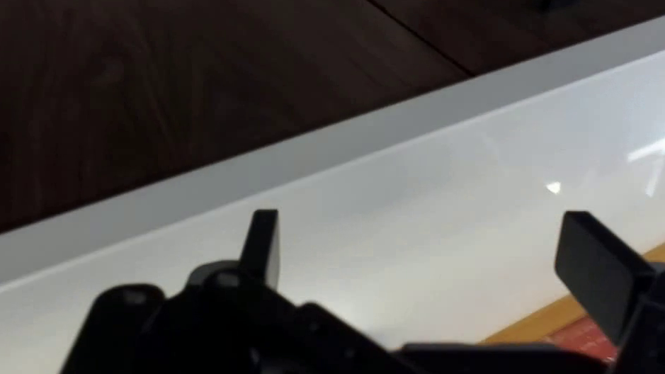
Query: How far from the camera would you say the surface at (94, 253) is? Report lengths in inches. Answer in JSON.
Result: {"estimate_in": 10.1}
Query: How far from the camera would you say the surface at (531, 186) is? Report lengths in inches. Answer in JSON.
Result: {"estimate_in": 15.1}
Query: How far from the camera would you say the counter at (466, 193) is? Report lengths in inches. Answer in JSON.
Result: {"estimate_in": 14.0}
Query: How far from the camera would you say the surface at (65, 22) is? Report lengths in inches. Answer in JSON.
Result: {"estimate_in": 20.7}
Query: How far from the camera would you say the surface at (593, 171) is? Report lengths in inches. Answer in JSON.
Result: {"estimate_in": 16.0}
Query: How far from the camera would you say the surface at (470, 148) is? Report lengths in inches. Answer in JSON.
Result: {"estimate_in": 13.0}
